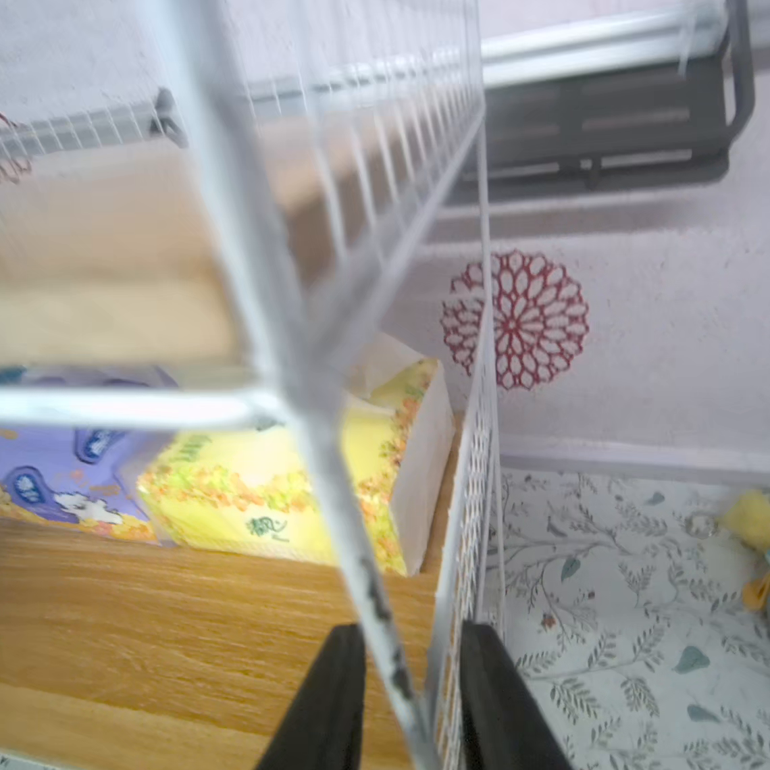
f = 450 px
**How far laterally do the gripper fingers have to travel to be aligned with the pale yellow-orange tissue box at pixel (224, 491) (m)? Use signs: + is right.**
-0.080

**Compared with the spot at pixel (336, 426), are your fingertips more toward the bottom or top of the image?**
bottom

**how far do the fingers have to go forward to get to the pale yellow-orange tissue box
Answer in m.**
0.092

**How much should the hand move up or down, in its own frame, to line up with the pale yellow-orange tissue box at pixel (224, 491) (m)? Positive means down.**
0.032

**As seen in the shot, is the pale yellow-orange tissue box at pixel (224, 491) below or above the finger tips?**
above

